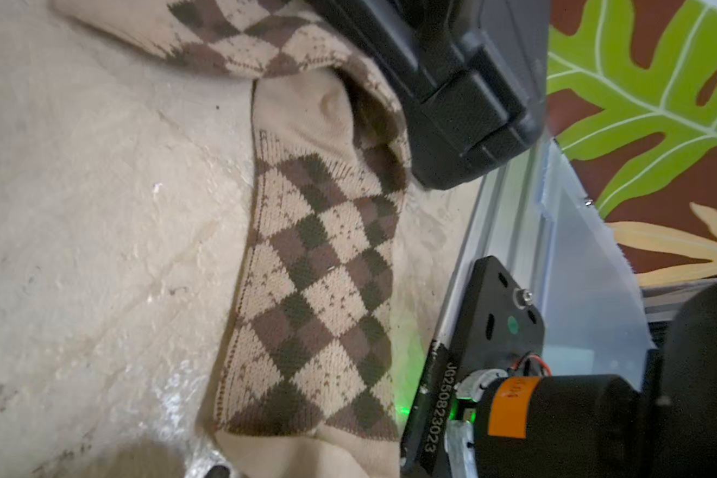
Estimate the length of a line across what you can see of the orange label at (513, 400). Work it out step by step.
Physical size ≈ 2.5 cm
Edges: (504, 436), (519, 377)
Size in the image = √((519 - 504)² + (436 - 377)²) = 61 px
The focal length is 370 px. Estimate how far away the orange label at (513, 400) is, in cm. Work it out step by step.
Distance from the camera = focal length · physical size / size in the image = 370 · 2.5 / 61 = 15.2 cm
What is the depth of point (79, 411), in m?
0.098
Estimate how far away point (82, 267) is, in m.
0.106
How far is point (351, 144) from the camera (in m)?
0.161
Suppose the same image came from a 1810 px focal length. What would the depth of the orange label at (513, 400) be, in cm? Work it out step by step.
Distance from the camera = focal length · physical size / size in the image = 1810 · 2.5 / 61 = 74.2 cm
